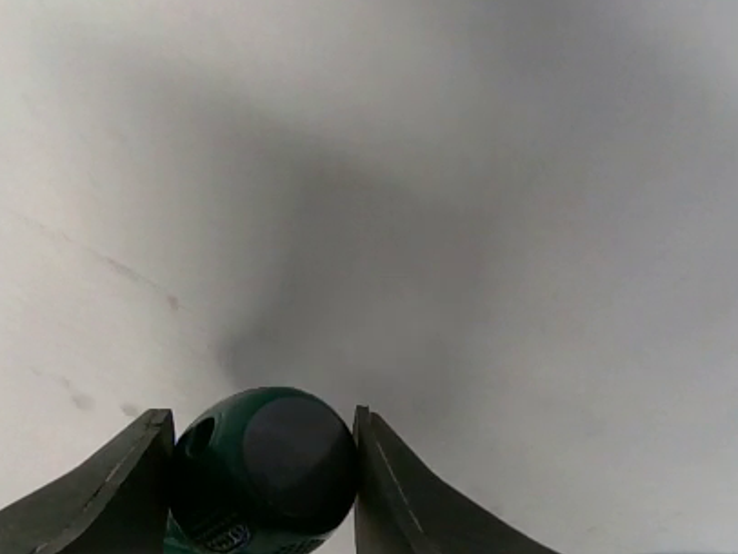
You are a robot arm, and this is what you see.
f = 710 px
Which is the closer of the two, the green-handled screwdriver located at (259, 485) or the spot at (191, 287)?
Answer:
The green-handled screwdriver located at (259, 485).
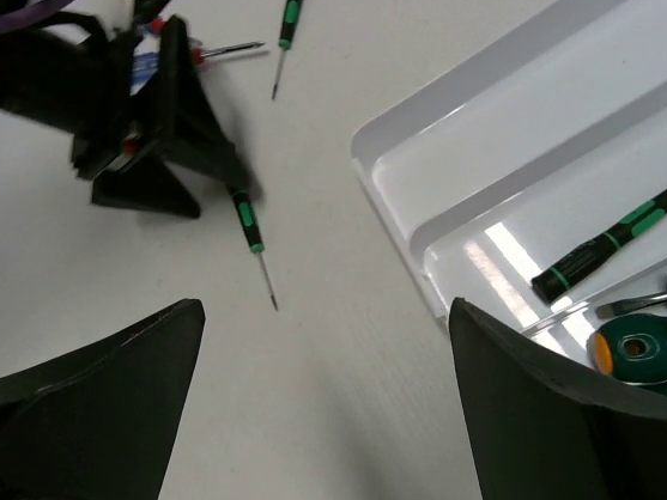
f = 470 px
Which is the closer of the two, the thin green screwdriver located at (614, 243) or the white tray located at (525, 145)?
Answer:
The thin green screwdriver.
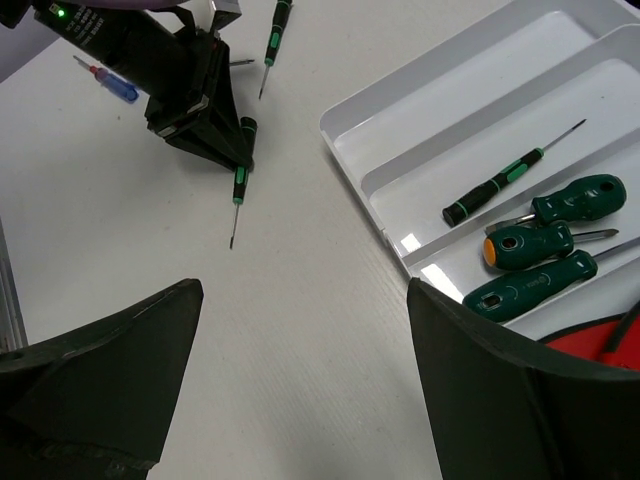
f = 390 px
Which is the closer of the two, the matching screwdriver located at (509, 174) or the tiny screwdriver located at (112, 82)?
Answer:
The matching screwdriver.
